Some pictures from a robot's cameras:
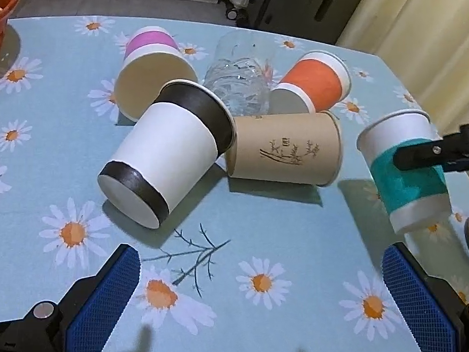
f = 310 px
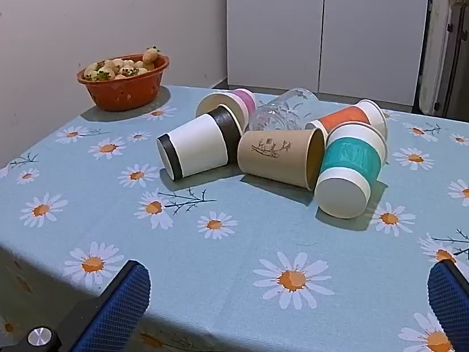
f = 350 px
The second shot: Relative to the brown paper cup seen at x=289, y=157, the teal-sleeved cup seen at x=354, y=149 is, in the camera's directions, 6.8 cm to the right, 0.8 cm up and 1.2 cm back.
